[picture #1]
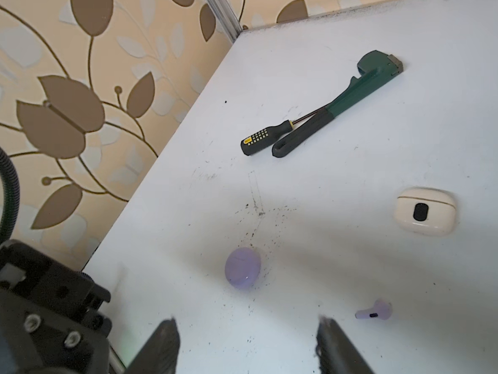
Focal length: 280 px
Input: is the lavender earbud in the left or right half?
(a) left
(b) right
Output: (b) right
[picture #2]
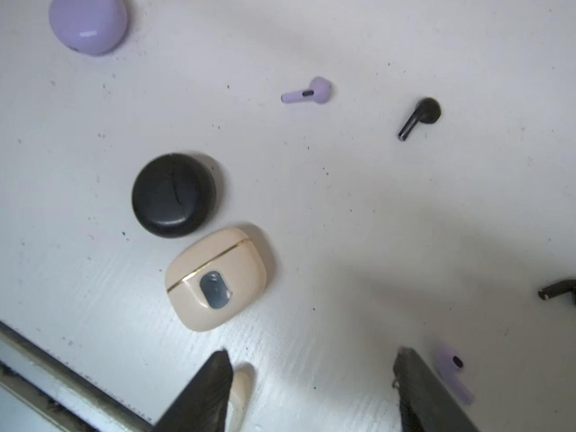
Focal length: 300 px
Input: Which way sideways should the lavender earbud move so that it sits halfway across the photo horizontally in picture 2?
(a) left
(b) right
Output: (a) left
